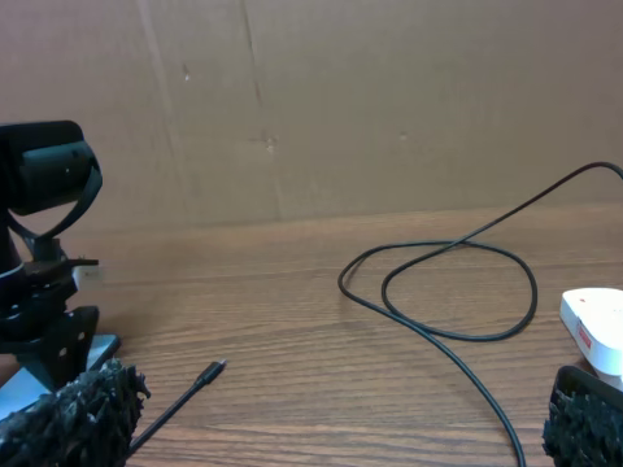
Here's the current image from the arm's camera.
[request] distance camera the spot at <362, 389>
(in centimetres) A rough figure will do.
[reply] Around 33 centimetres.
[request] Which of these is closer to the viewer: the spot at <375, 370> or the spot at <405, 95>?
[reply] The spot at <375, 370>, by the look of it.
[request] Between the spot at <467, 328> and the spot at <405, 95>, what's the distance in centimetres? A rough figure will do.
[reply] They're about 33 centimetres apart.
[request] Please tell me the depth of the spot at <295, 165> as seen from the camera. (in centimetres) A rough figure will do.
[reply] About 62 centimetres from the camera.
